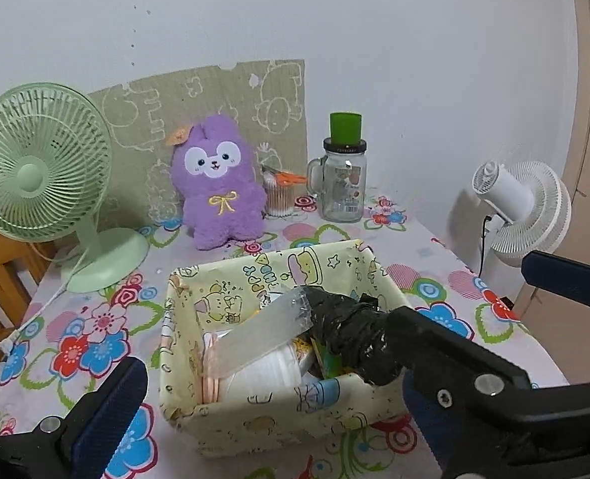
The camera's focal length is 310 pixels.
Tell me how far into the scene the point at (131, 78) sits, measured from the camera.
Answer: ~42.8 cm
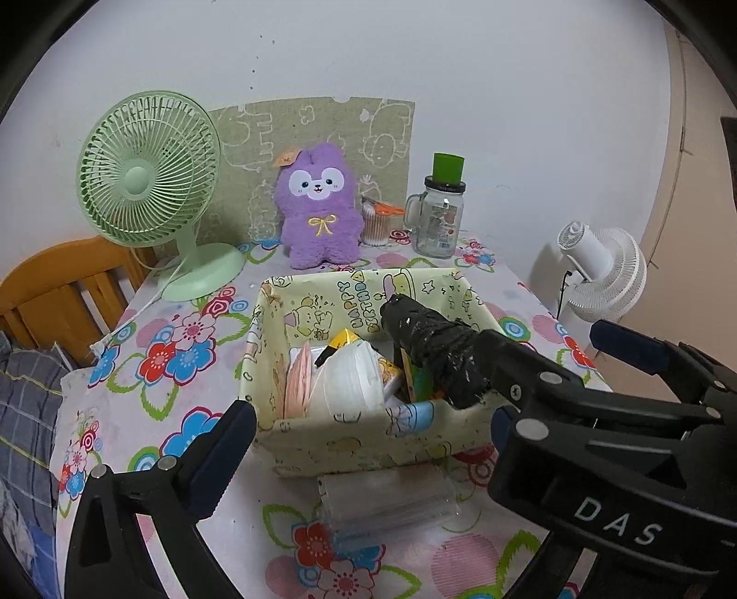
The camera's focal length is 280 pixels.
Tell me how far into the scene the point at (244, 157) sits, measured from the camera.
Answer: ~42.2 cm
